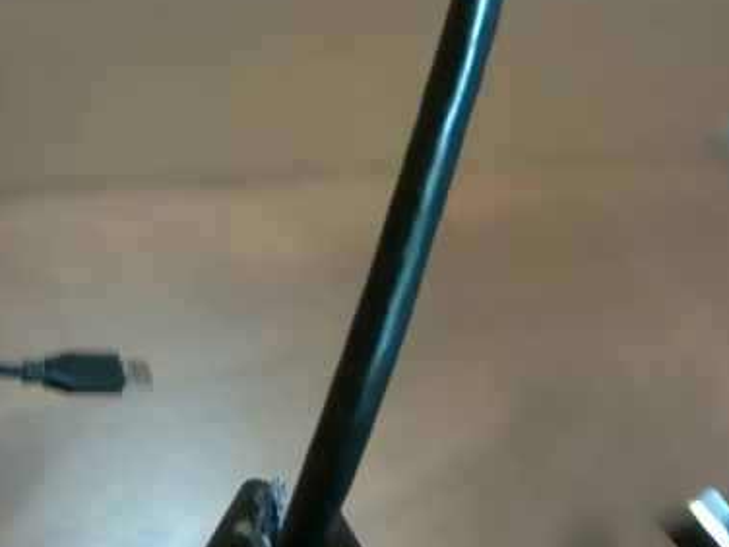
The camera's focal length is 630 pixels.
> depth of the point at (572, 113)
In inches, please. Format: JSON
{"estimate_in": 27.9}
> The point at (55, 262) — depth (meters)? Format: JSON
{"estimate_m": 0.414}
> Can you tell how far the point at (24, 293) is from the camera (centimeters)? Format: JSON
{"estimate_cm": 39.3}
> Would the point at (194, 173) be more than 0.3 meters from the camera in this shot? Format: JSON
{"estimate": true}
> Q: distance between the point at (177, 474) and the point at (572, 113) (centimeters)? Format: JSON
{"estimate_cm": 55.7}
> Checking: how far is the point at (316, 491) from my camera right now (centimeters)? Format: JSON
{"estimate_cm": 7.0}
